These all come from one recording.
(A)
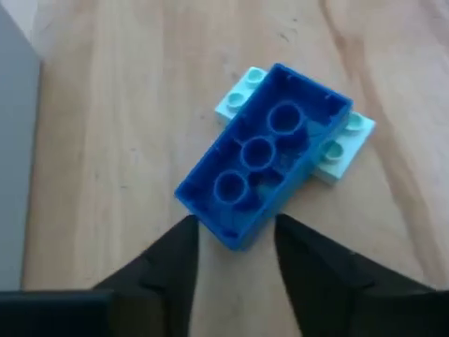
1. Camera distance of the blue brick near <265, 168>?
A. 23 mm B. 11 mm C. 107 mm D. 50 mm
C
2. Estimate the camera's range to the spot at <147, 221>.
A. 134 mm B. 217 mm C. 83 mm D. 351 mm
A
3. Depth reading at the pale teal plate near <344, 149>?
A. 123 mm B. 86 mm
A
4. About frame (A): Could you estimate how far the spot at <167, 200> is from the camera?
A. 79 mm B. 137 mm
B
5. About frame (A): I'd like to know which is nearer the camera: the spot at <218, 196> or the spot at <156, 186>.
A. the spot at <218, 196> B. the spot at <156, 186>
A
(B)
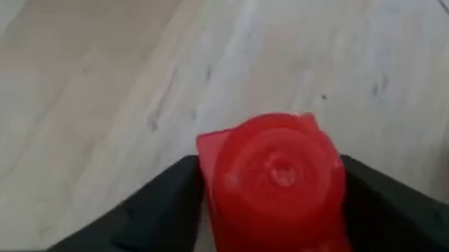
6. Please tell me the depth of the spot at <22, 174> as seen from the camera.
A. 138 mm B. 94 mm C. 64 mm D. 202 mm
B
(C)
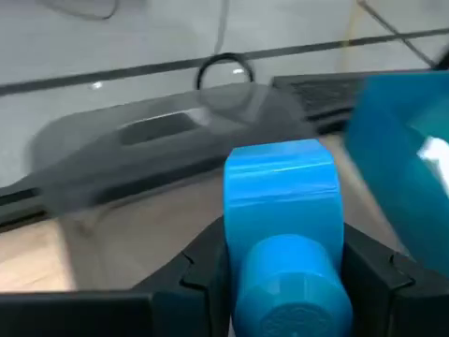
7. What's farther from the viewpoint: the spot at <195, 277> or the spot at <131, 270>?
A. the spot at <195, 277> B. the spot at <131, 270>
B
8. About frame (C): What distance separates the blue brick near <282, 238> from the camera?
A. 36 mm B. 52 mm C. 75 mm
C
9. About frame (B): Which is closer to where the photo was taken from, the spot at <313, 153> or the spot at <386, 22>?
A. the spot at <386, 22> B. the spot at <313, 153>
B
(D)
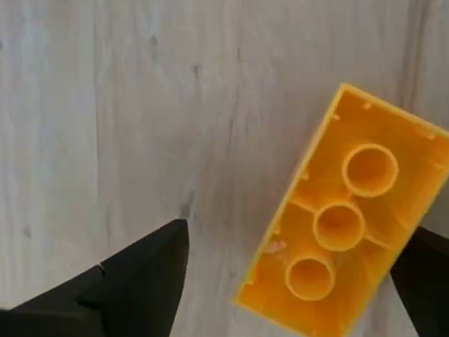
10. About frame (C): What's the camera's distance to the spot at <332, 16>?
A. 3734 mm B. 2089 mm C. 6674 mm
B
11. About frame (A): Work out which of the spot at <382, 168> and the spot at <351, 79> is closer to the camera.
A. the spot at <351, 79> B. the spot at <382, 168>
B
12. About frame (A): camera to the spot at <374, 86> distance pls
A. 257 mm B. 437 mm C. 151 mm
C
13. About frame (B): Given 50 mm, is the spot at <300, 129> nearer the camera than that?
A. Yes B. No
B
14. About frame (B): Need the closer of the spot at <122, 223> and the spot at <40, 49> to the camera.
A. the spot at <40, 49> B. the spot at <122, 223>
B
